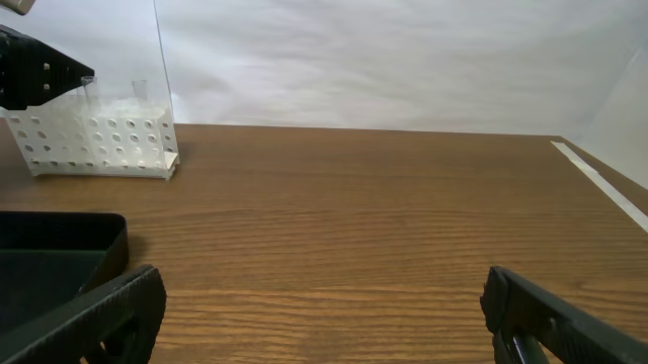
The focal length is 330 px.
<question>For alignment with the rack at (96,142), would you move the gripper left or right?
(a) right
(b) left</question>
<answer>b</answer>
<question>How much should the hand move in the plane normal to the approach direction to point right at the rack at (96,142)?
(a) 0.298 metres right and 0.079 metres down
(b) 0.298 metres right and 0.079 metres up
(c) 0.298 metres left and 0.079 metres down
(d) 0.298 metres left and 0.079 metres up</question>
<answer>c</answer>
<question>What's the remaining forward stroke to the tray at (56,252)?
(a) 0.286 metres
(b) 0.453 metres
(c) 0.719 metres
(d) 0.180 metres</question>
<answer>d</answer>
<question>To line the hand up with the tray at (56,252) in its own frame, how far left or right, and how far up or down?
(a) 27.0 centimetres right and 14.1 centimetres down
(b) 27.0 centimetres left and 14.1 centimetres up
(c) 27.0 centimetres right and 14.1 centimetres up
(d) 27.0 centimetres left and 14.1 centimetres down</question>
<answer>d</answer>
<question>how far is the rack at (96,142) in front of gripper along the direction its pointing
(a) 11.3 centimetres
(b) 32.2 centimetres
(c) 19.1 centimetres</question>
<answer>b</answer>
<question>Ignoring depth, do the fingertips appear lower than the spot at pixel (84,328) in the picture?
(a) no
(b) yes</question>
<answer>a</answer>
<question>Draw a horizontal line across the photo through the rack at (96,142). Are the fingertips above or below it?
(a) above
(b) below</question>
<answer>b</answer>
